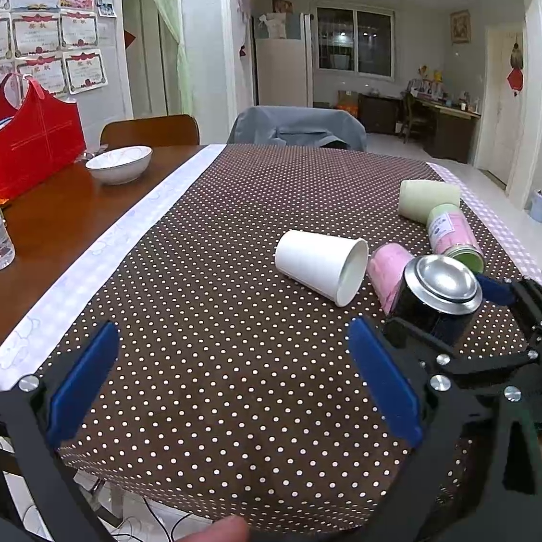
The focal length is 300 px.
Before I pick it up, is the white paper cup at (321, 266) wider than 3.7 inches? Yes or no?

No.

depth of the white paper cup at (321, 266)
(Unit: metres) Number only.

0.281

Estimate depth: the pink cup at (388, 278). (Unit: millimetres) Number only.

271

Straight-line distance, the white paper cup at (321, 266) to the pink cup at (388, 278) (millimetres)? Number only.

74

